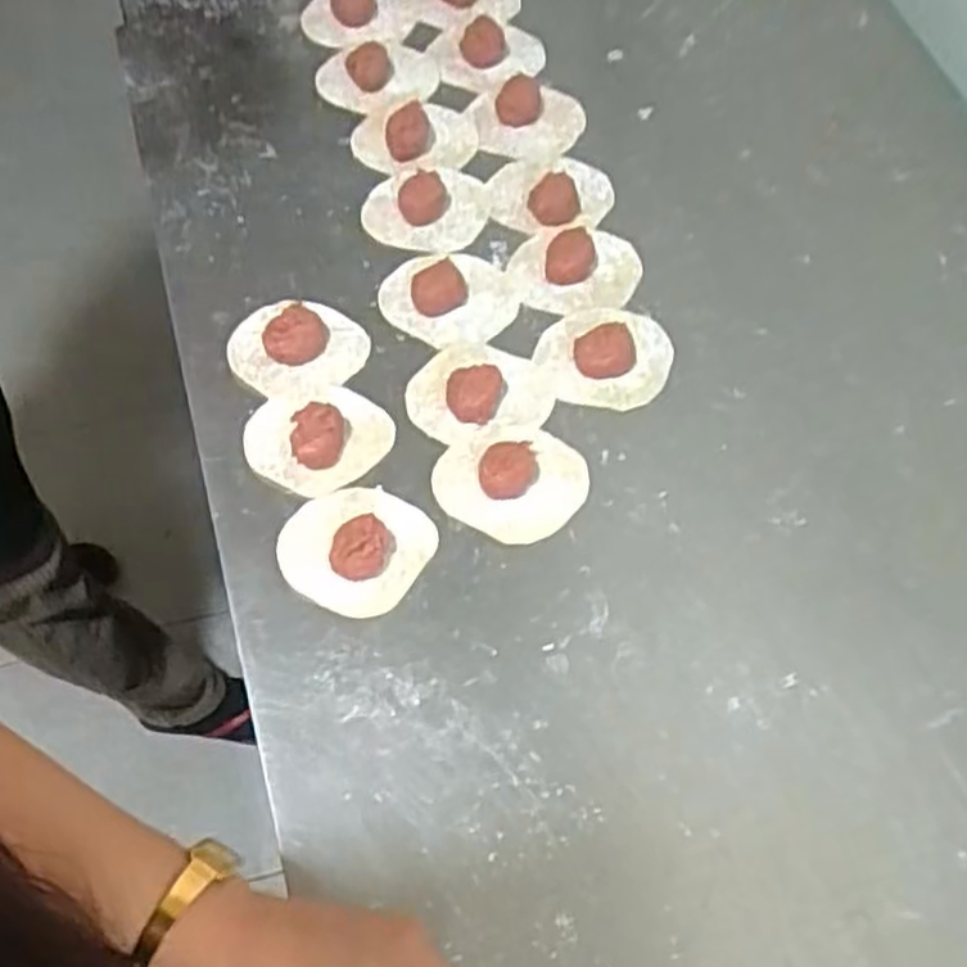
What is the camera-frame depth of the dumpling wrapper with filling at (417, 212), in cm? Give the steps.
Edge pixels: (360, 212), (488, 212)
Real size across the view ≈ 8.8 cm
Size in the image = 488 − 360 = 128 px
Focal length ≈ 940 px
Distance from the camera = focal length × real size / size in the image = 940 × 8.8 / 128 = 64.6 cm
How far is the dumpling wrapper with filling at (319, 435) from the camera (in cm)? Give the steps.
Edge pixels: (242, 442), (394, 442)
Real size across the view ≈ 9.1 cm
Size in the image = 394 − 242 = 152 px
Distance from the camera = focal length × real size / size in the image = 940 × 9.1 / 152 = 56.3 cm
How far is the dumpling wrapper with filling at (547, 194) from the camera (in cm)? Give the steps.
Edge pixels: (488, 203), (612, 186)
Real size across the view ≈ 8.7 cm
Size in the image = √((612 − 488)² + (203 − 186)²) = 125 px
Distance from the camera = focal length × real size / size in the image = 940 × 8.7 / 125 = 65.4 cm
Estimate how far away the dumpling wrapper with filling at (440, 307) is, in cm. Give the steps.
Edge pixels: (378, 309), (516, 293)
Real size across the view ≈ 9.1 cm
Size in the image = √((516 − 378)² + (309 − 293)²) = 139 px
Distance from the camera = focal length × real size / size in the image = 940 × 9.1 / 139 = 61.5 cm
